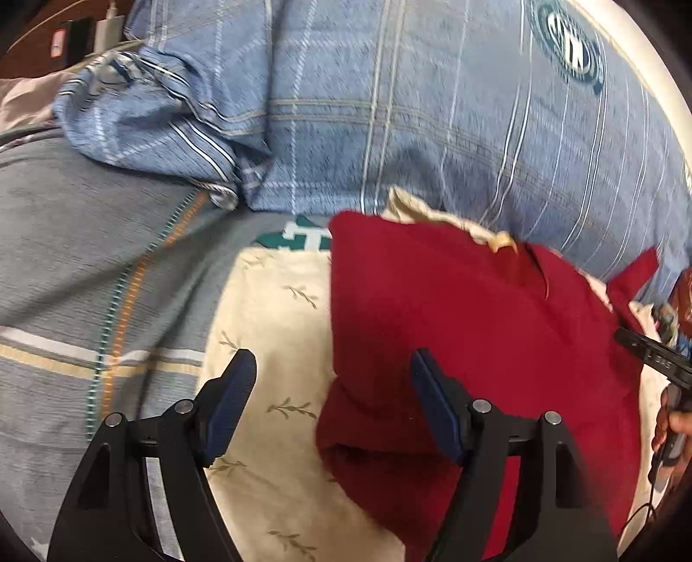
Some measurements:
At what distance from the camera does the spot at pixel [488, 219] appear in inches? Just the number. 9.9
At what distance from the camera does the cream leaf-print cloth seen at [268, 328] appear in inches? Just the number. 6.2
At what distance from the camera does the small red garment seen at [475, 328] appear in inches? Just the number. 5.5
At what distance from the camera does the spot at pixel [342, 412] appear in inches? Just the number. 4.7
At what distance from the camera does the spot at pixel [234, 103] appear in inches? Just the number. 7.0
